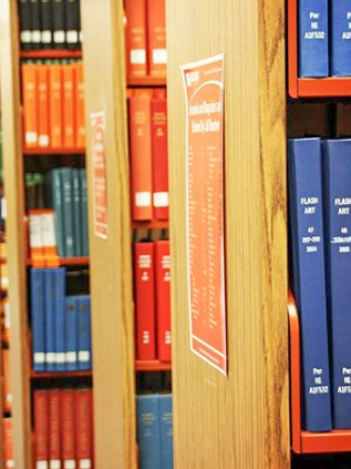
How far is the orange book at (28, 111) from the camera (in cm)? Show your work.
Edges: (28, 63), (31, 148)
Real size ≈ 33.6 cm
Apparent size = √((31 − 28)² + (148 − 63)²) = 85 px
Focal length ≈ 1040 px
Distance from the camera = focal length × real size ÷ apparent size = 1040 × 33.6 ÷ 85 = 411.1 cm
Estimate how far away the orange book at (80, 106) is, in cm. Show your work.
Edges: (80, 63), (80, 149)
Real size ≈ 34.5 cm
Apparent size = 149 − 63 = 86 px
Distance from the camera = focal length × real size ÷ apparent size = 1040 × 34.5 ÷ 86 = 417.2 cm
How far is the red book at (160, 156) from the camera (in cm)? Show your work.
Edges: (158, 92), (161, 220)
Real size ≈ 36.6 cm
Apparent size = √((161 − 158)² + (220 − 92)²) = 128 px
Distance from the camera = focal length × real size ÷ apparent size = 1040 × 36.6 ÷ 128 = 297.4 cm
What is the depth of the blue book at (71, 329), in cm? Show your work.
Edges: (71, 296), (71, 371)
Real size ≈ 29.6 cm
Apparent size = 371 − 296 = 75 px
Distance from the camera = focal length × real size ÷ apparent size = 1040 × 29.6 ÷ 75 = 410.5 cm
